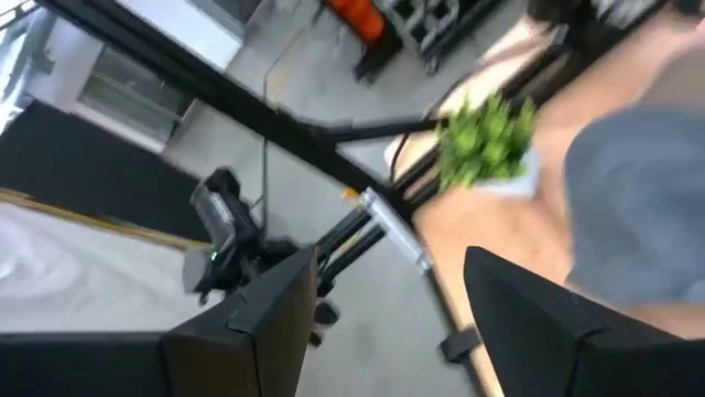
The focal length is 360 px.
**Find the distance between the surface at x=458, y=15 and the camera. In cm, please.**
203cm

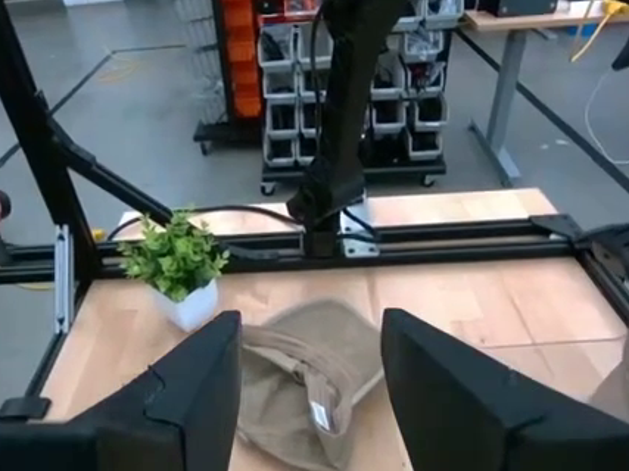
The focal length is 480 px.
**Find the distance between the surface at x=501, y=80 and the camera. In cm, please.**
252cm

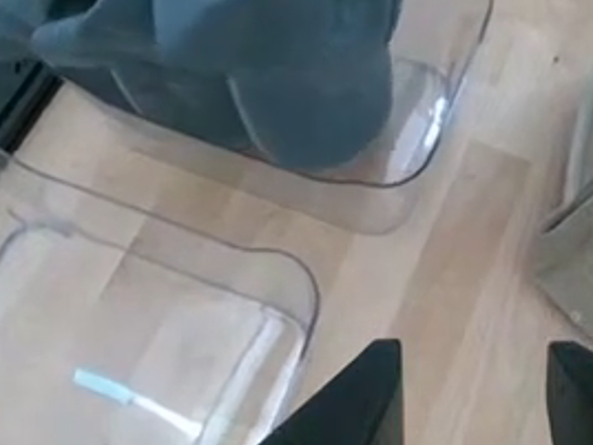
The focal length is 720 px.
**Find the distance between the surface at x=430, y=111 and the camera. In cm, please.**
53cm

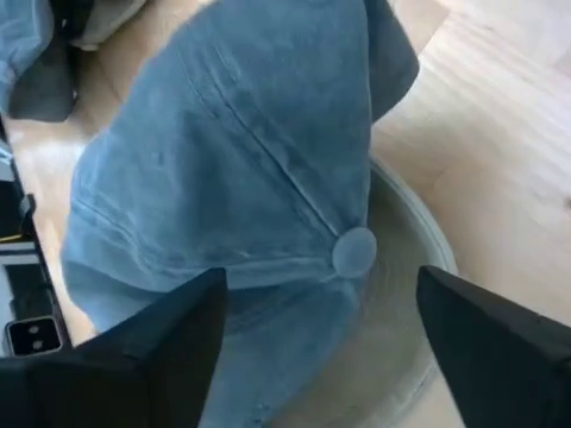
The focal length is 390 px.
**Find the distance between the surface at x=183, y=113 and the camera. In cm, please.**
10cm

